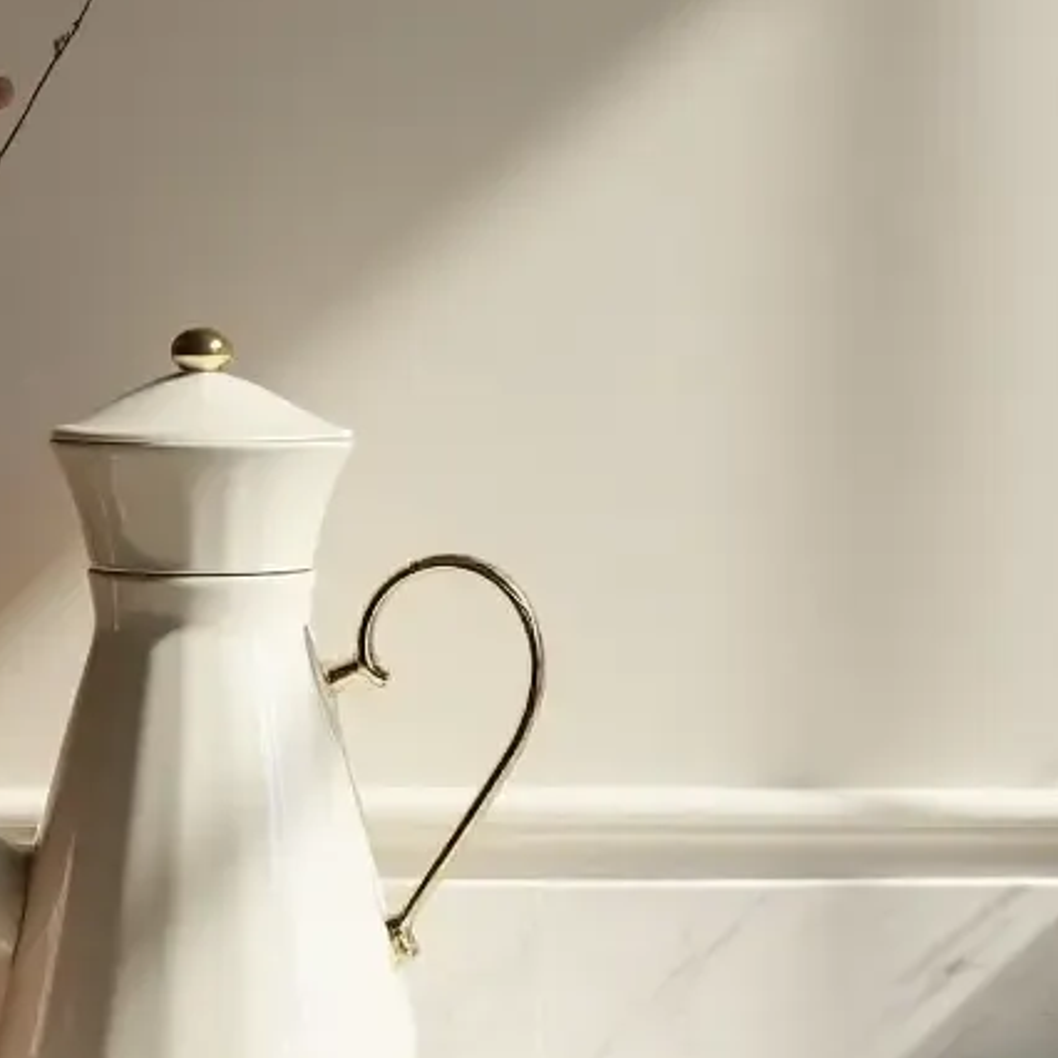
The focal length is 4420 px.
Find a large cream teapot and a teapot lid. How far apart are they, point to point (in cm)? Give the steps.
Large cream teapot: pixel (185, 788), depth ~ 141.8 cm
Teapot lid: pixel (202, 408), depth ~ 143.0 cm
Gap in the image plane ~ 12.2 cm
Depth gap = 143.0 - 141.8 = 1.2 cm
Distance = sqrt(gap in the image plane**2 + depth gap**2) = sqrt(12.2**2 + 1.2**2) = 12.3 cm
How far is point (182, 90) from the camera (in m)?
1.545
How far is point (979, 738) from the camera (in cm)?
154.6
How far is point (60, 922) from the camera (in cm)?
142.1
